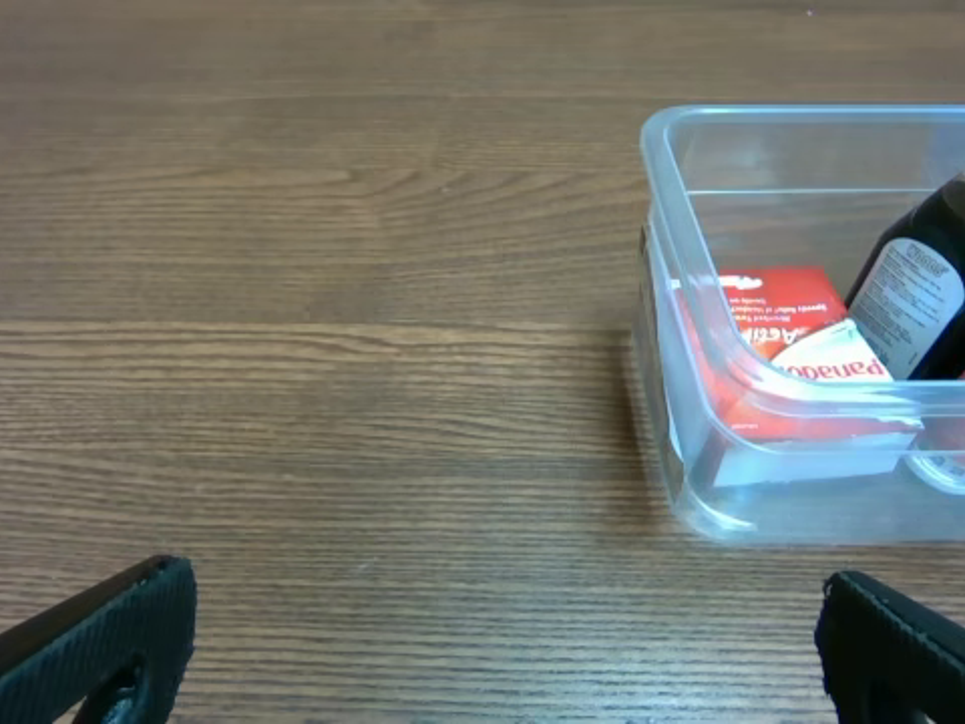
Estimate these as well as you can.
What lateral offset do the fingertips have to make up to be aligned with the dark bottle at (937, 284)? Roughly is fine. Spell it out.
Right fifteen centimetres
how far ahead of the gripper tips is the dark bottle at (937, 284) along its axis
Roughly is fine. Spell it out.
Fifteen centimetres
